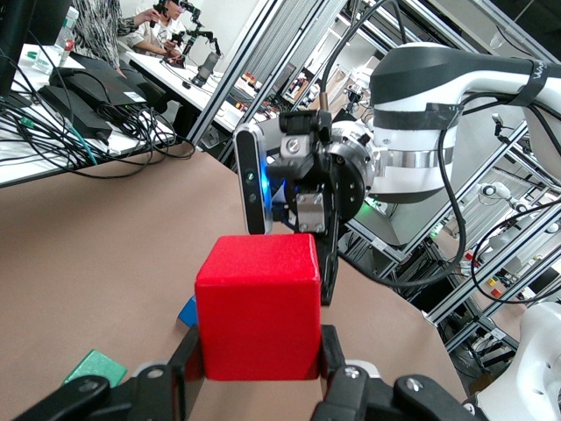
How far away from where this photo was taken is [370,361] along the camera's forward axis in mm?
864

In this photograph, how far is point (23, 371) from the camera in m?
0.393

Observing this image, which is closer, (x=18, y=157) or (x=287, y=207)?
(x=287, y=207)

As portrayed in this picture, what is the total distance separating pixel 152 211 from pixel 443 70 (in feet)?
2.252

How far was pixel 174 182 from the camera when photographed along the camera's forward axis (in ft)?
3.262

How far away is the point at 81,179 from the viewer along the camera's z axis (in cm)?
74.3

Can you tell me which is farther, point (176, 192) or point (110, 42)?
point (110, 42)

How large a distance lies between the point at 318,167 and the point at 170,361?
20.2 centimetres

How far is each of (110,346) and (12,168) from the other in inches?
16.27

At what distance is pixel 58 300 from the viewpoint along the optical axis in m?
0.487

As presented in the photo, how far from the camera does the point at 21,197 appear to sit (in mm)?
596

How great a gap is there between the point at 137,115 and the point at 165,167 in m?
0.227

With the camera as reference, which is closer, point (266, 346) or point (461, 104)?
point (266, 346)

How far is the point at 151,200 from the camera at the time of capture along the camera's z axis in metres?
0.846

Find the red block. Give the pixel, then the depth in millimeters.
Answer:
[258,308], 133 millimeters

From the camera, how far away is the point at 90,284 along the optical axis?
21.33 inches

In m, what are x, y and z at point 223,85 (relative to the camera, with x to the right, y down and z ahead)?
(-0.207, -0.449, 1.182)

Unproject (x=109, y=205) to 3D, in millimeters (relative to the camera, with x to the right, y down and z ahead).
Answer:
(-376, -19, 729)
